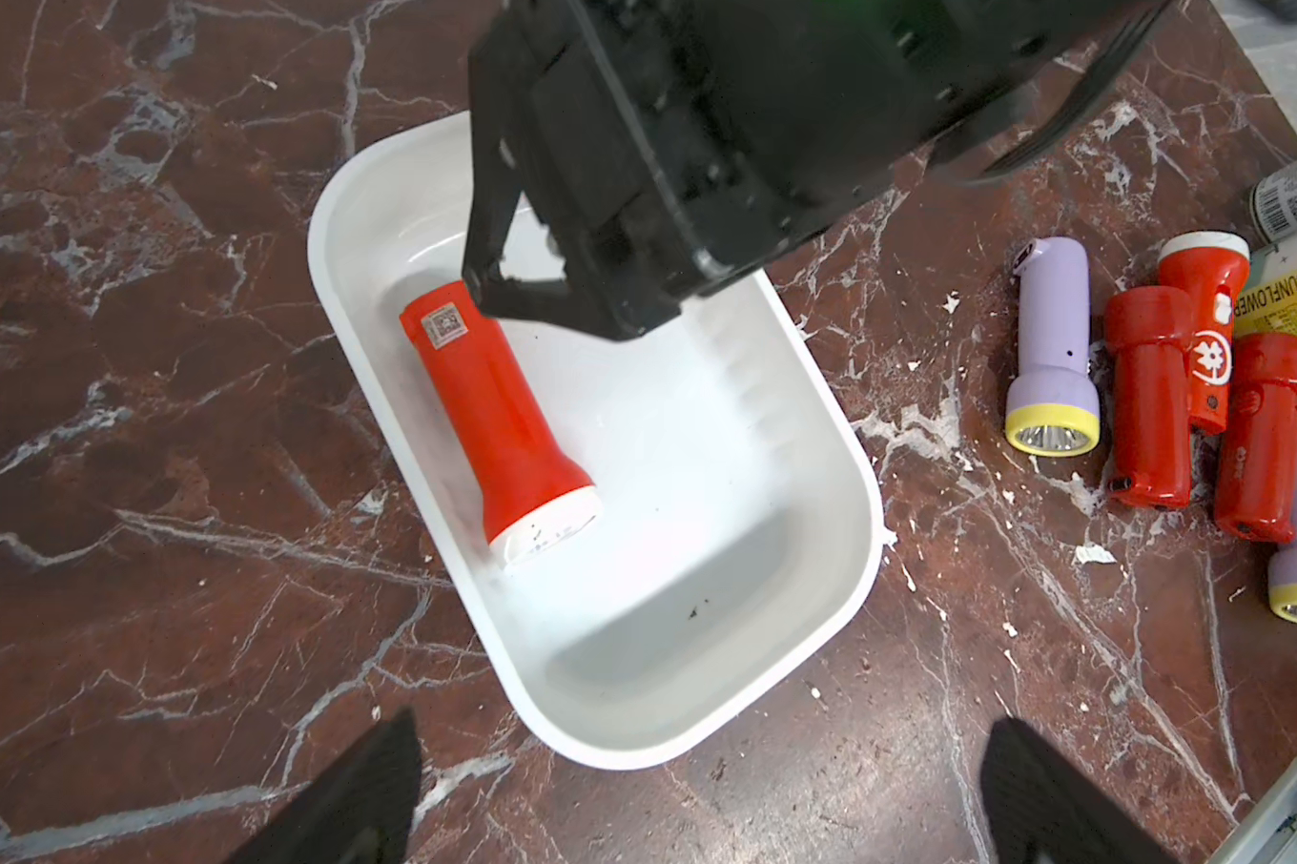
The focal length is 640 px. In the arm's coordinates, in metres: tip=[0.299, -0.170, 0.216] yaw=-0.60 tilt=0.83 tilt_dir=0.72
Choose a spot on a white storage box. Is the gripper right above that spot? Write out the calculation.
White storage box: at (680, 610)
Spot straight below the gripper: (574, 665)
Gap right in the picture ≈ 0.047 m
Gap up in the picture ≈ 0.021 m
Picture right, in the arm's axes = (cos(yaw), sin(yaw)) = (cos(-0.60), sin(-0.60)) = (0.825, -0.565)
Picture up, in the arm's axes = (-sin(yaw), cos(yaw)) = (0.565, 0.825)
Move = gap right * picture right + gap up * picture up = 0.047 * (0.825, -0.565) + 0.021 * (0.565, 0.825) = (0.051, -0.009) m
Goal = tip + move = (0.299, -0.170) + (0.051, -0.009) = (0.350, -0.179) m
Distance to move = sqrt(0.051^2 + (-0.009)^2) = 0.052 m
Lined up (within 0.02 m)? 0.052 >= 0.02, so no
